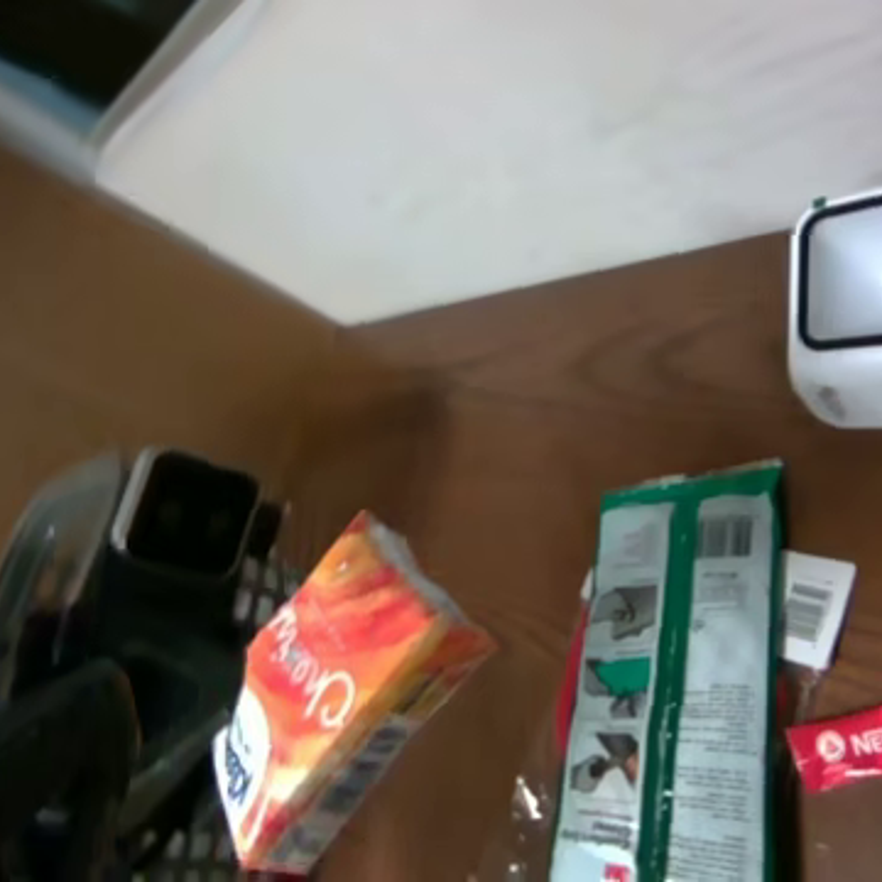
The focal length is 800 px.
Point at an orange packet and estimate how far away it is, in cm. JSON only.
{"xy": [366, 650], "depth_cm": 18.3}
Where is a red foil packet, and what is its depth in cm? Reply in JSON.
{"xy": [851, 748], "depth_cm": 41.2}
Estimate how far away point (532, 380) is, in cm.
75.1
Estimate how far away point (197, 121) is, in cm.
72.1
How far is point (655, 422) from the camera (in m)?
0.617
